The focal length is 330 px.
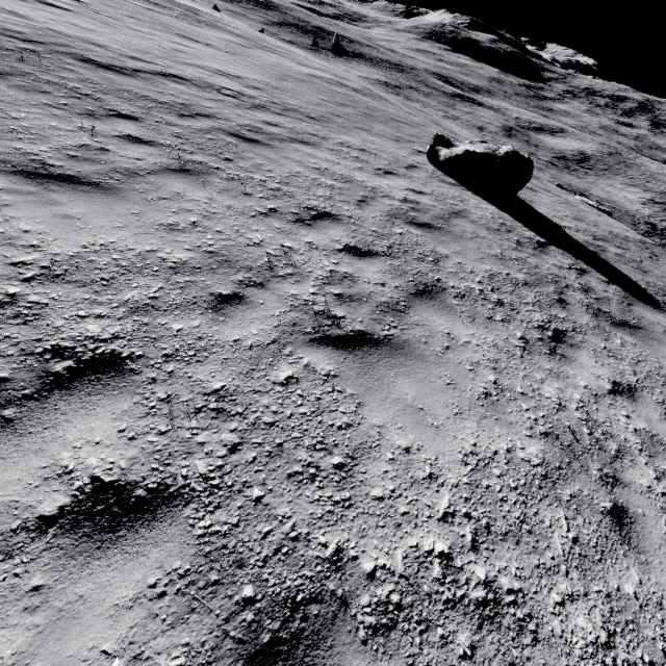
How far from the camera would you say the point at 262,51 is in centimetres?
1845

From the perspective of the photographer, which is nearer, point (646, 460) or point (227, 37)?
point (646, 460)

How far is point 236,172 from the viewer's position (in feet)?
18.8

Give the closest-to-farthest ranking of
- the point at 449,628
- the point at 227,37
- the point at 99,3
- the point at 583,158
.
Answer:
the point at 449,628 < the point at 99,3 < the point at 227,37 < the point at 583,158

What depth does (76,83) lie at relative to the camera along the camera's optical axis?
6383mm

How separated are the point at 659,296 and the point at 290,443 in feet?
33.2

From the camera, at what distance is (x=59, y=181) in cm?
401

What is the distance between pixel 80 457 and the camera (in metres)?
2.01

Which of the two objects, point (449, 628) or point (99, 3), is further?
point (99, 3)

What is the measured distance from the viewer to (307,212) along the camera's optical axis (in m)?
5.40

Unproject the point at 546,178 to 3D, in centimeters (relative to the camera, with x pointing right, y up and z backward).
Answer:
(3482, 2516, -5422)

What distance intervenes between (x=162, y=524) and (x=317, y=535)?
0.92 metres

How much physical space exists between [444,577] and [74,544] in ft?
7.09

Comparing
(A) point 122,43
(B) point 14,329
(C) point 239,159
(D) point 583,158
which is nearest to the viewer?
(B) point 14,329

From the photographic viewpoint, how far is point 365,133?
11.1 m

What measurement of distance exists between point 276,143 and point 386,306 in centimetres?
551

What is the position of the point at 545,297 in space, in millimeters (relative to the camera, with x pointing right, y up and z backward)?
(3817, 644, -5973)

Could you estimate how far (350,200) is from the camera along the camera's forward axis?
6.36 m

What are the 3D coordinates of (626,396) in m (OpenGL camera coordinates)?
(3.90, -0.85, -4.41)

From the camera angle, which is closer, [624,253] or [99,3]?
[624,253]

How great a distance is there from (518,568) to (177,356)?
2.99 metres

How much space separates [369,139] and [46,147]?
8.81 meters

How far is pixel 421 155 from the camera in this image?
37.3 feet
